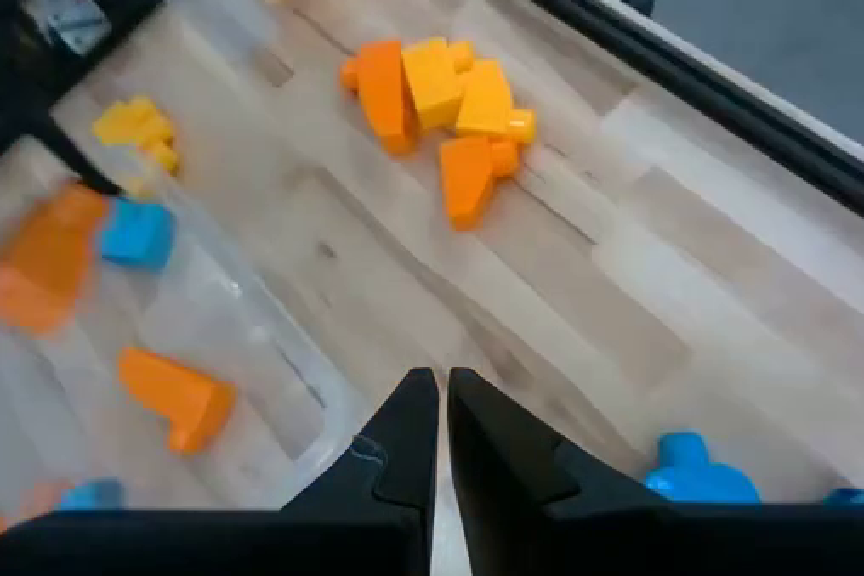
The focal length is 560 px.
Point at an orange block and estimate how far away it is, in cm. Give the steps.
Location: (176, 391)
Edges: (123, 385), (221, 424)
Span in the image = √((221 − 123)² + (424 − 385)²) = 105 px
True span ≈ 8.5 cm
Distance from the camera = focal length × true span / span in the image = 560 × 8.5 / 105 = 45.3 cm
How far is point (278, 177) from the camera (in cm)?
49.4
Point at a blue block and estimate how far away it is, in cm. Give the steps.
Location: (138, 231)
Edges: (132, 265), (143, 205)
Span in the image = √((143 − 132)² + (265 − 205)²) = 61 px
True span ≈ 5.5 cm
Distance from the camera = focal length × true span / span in the image = 560 × 5.5 / 61 = 50.5 cm
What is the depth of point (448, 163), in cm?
41.8
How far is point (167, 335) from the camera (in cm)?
47.8
